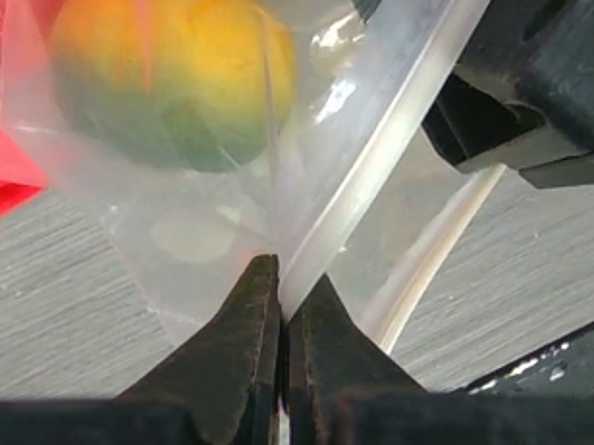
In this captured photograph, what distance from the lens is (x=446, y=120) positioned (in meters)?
0.17

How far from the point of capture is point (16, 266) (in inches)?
13.23

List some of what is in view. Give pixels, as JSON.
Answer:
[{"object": "orange-green fruit", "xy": [172, 68]}]

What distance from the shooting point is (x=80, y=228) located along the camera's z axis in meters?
0.34

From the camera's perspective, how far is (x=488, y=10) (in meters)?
0.11

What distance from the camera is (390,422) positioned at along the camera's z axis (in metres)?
0.04

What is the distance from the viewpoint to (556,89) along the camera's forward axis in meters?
0.08

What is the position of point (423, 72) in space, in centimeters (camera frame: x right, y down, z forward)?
(1.9, -2.3, 11.3)

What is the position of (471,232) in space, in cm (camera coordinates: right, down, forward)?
(9.0, 0.5, 39.1)

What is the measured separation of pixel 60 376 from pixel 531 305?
0.818ft

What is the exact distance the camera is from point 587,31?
0.08 meters

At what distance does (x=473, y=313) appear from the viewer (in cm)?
41.1

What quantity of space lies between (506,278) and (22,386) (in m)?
0.25

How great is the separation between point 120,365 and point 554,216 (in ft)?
0.77

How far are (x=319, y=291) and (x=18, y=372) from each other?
0.27 meters
